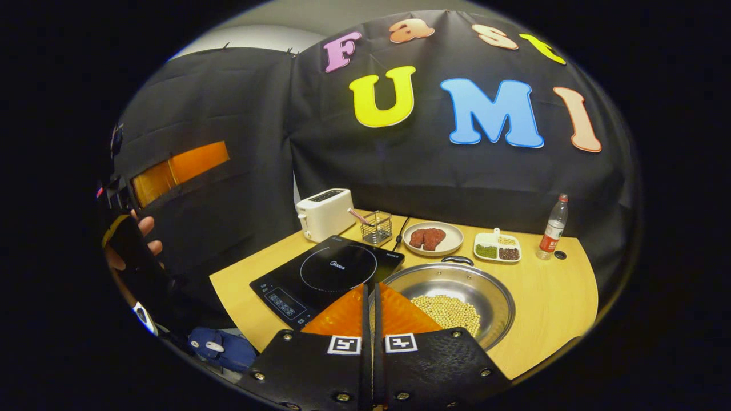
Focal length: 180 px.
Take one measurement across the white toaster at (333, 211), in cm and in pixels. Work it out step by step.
Actual size ≈ 21.5 cm
Endpoints: (300, 225), (352, 204)
Apparent size = √((352 − 300)² + (225 − 204)²) = 56 px
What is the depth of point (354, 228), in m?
0.723
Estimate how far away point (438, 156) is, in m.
0.618
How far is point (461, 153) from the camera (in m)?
0.563
